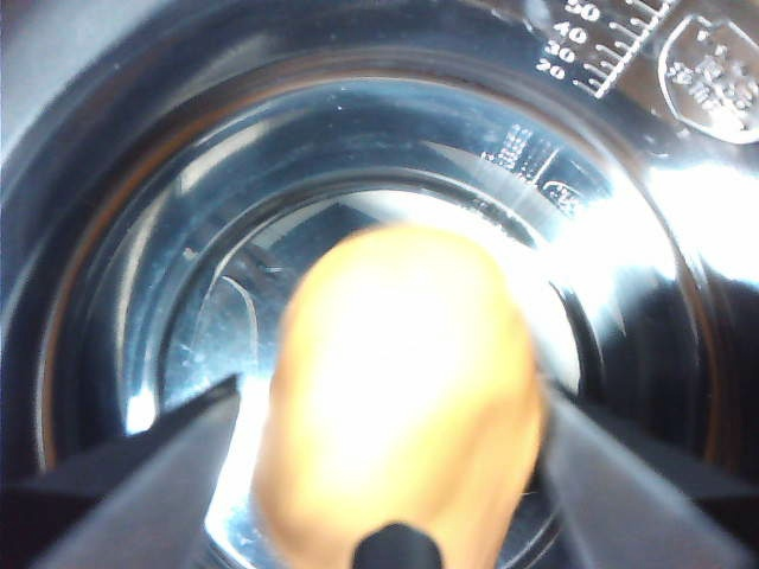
Question: How much further along its pointing direction must the tool tip go to reach the level of the shiny inner bowl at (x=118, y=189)?
Answer: 2.6 cm

Question: Looking at the image, does the shiny inner bowl sit to the right of the end effector? Reply YES or NO.
Answer: NO

Question: Measure the sideways offset of the orange-brown potato from the jaws.
Answer: right 0.3 cm

